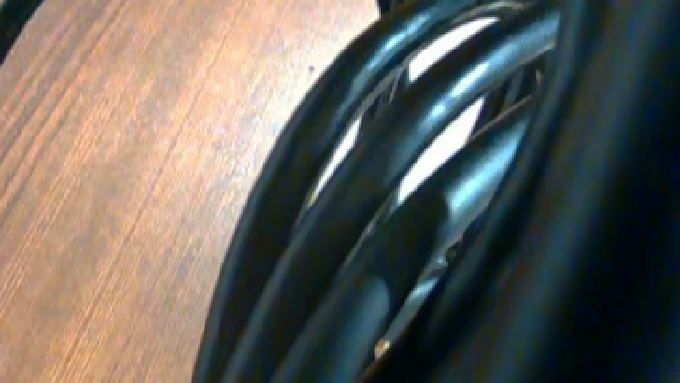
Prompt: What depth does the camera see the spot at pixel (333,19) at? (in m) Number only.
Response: 0.464

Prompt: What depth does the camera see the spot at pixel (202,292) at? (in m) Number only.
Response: 0.358

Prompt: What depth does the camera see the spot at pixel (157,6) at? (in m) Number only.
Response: 0.414

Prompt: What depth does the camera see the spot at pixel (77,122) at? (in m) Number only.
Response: 0.366

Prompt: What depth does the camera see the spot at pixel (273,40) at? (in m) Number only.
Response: 0.439

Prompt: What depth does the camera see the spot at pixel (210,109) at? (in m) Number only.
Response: 0.402

